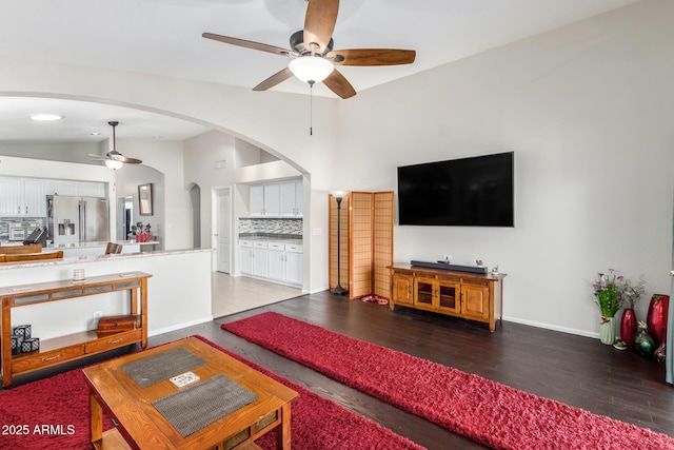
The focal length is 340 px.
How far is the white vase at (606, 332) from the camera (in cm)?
354.1
